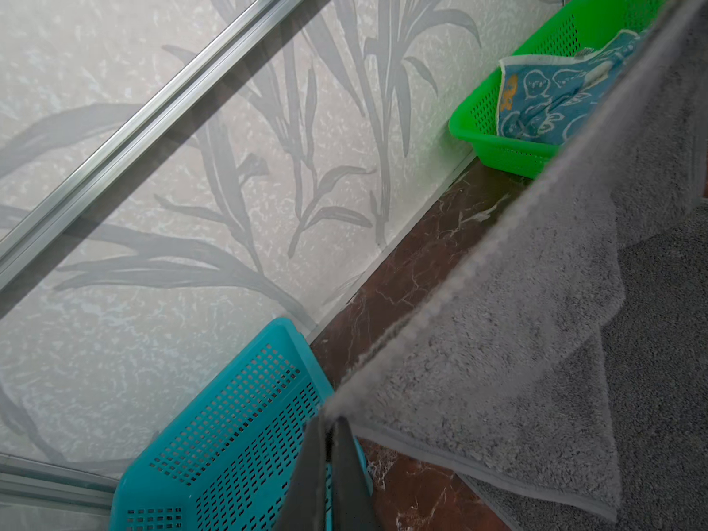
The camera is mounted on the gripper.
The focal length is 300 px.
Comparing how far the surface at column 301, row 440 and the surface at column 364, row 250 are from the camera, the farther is the surface at column 364, row 250.
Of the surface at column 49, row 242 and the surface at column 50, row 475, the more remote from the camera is the surface at column 50, row 475.
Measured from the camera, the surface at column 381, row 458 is 37.3 cm away.
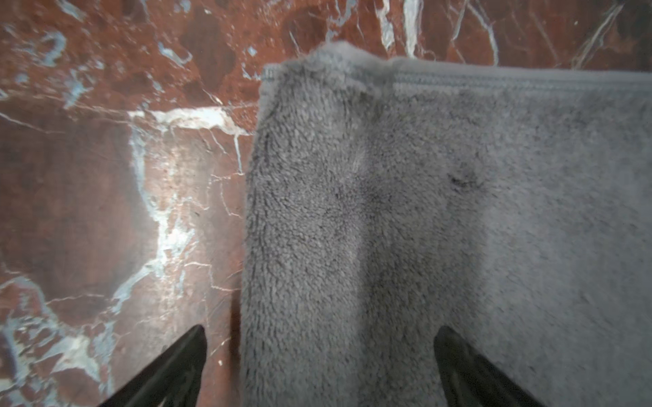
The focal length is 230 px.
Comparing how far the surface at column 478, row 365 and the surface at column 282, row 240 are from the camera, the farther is the surface at column 282, row 240.
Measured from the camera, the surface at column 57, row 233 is 10.6 cm away.
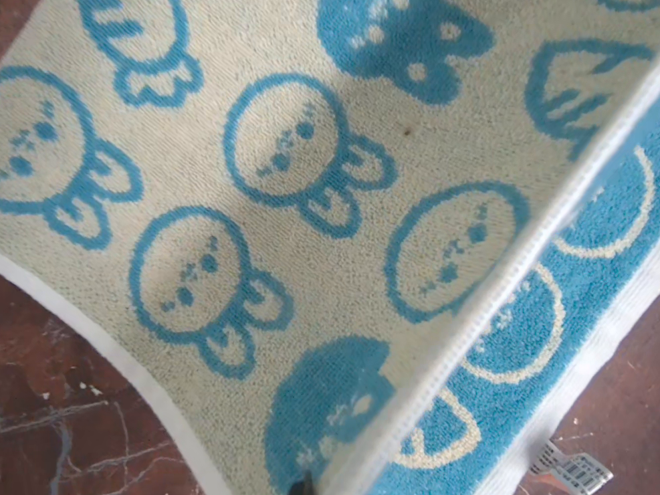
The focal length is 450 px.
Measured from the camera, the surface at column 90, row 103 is 16.9 cm away.
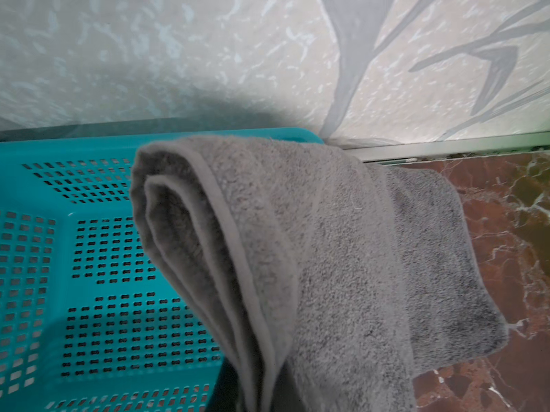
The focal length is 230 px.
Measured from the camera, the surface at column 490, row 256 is 34.1 cm away.
